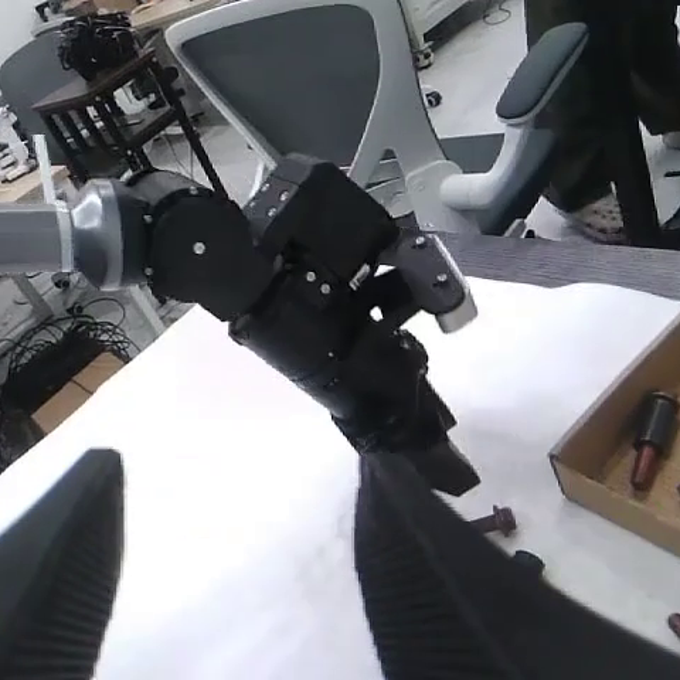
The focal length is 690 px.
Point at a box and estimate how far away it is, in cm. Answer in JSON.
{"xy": [594, 456], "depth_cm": 45.1}
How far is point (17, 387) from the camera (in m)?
2.09
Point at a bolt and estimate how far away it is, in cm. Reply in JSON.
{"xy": [503, 523], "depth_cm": 44.6}
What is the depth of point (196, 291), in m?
0.37
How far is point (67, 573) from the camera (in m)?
0.08
